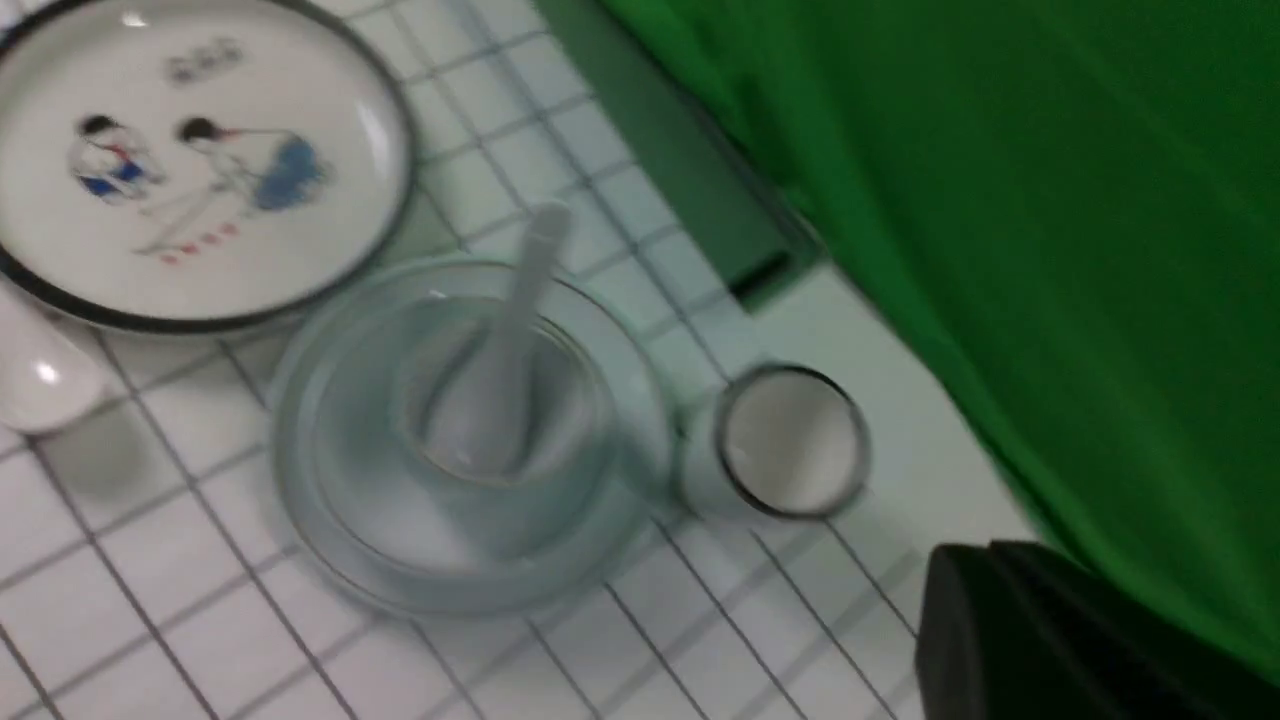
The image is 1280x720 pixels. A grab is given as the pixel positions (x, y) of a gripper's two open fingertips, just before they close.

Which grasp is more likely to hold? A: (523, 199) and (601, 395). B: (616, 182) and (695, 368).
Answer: A

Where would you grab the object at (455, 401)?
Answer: [[466, 236], [596, 300]]

